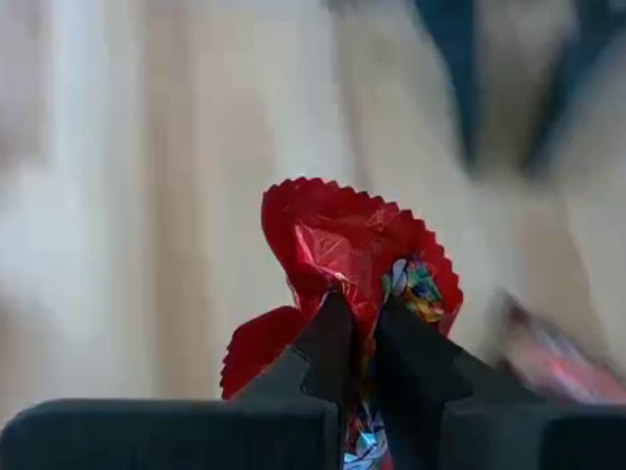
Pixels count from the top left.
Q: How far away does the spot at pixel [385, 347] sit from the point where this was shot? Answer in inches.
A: 3.2
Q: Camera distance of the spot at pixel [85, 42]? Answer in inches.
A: 9.9
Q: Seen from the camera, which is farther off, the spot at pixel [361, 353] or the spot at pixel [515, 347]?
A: spot at pixel [515, 347]
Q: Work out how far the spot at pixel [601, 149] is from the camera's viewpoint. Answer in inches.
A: 8.1
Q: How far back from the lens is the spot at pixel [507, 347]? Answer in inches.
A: 7.3
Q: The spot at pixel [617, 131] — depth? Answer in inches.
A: 8.1
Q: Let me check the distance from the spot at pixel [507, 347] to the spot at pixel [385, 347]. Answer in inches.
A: 5.1
